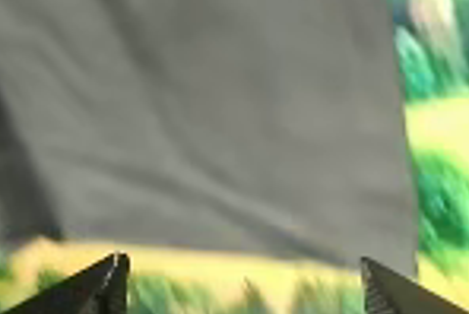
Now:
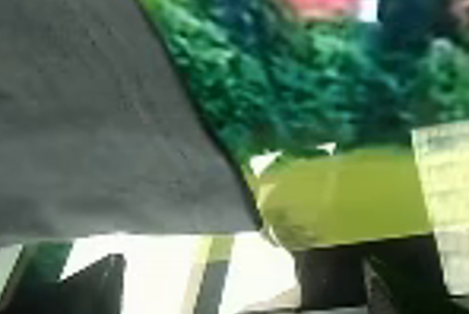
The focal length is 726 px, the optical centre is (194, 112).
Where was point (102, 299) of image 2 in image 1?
on the gripper
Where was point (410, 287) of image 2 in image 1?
on the gripper
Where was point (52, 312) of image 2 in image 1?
on the gripper
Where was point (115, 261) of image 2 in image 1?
on the gripper
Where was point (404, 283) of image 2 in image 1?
on the gripper
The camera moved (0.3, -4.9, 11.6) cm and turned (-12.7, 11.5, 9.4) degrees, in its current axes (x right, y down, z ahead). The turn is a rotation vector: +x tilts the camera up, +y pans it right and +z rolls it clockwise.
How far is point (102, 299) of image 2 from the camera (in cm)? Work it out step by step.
Same point in image 1: it moves with the camera, so can't triangulate
Estimated depth ≈ 17.3 cm
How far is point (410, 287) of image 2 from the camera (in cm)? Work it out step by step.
Same point in image 1: it moves with the camera, so can't triangulate
Estimated depth ≈ 16.8 cm
